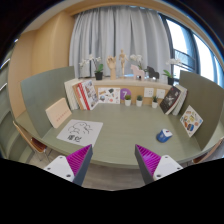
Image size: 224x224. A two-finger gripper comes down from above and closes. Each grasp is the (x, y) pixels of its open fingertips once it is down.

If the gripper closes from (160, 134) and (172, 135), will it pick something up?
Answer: No

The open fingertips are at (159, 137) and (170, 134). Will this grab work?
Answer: No

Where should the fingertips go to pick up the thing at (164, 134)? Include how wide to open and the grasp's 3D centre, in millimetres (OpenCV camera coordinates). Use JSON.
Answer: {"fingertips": [[157, 132], [167, 141]], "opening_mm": 90, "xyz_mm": [285, 141, 417]}

